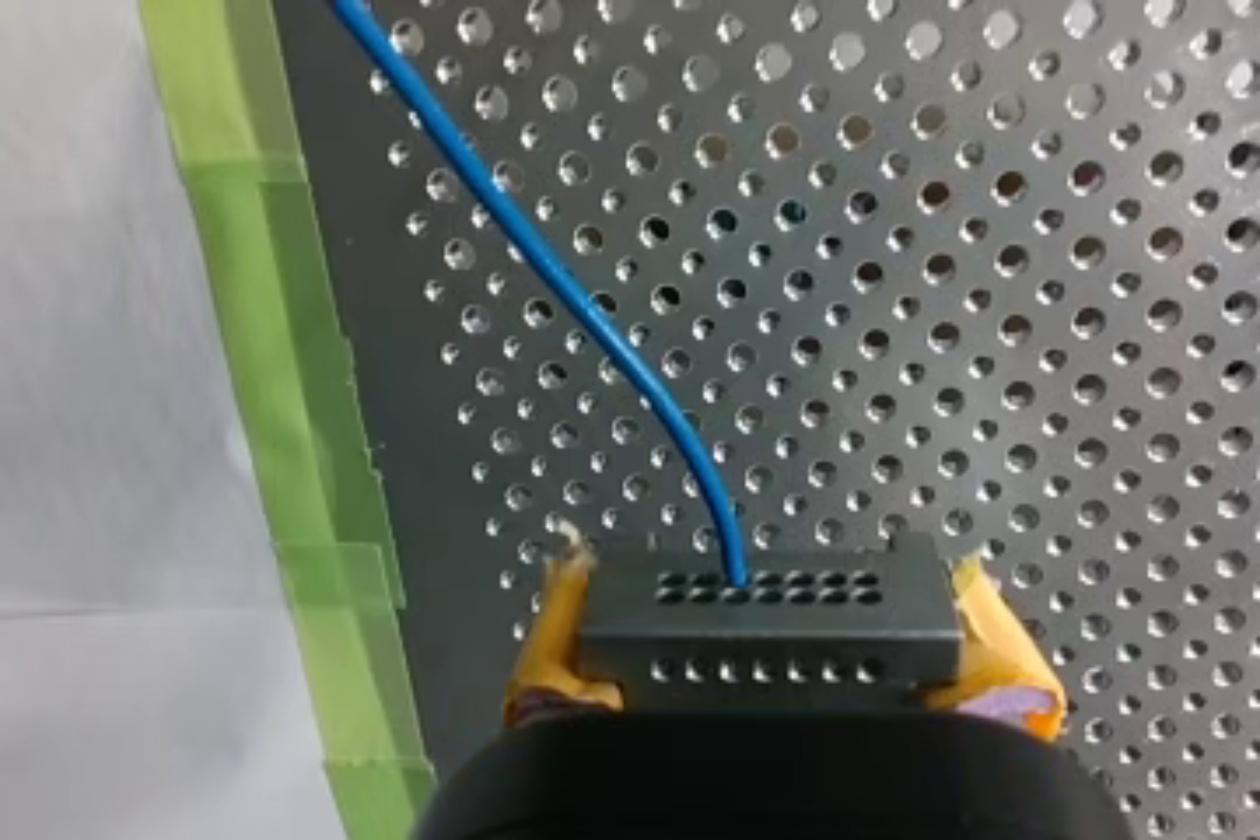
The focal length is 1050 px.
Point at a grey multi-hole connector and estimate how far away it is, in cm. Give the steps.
Pixel: (838, 635)
Opposite edges: (581, 630), (956, 621)
Span in the image = √((956 - 581)² + (630 - 621)²) = 375 px
Actual span ≈ 4.0 cm
Depth = focal length × actual span / span in the image = 1050 × 4.0 / 375 = 11.2 cm
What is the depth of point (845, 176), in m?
0.293
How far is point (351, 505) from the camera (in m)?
0.354
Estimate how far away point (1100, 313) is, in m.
0.300
